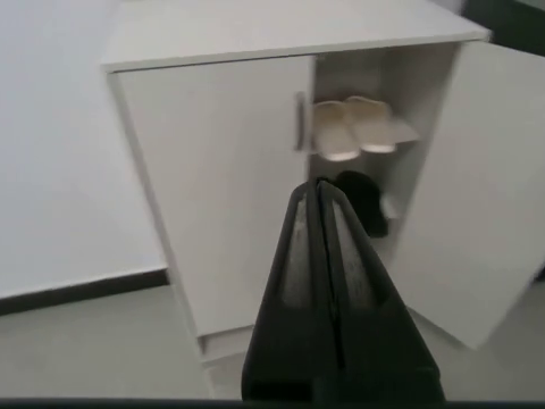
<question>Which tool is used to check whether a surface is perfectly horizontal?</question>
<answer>A spirit level</answer>
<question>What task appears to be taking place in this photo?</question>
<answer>The gripper appears to be storing or retrieving footwear at a cabinet.</answer>
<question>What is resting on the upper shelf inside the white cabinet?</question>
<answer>A pair of beige slippers is resting on the upper shelf.</answer>
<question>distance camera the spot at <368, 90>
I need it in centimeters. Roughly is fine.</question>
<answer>about 74 cm</answer>
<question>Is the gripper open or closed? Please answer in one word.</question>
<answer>Closed</answer>
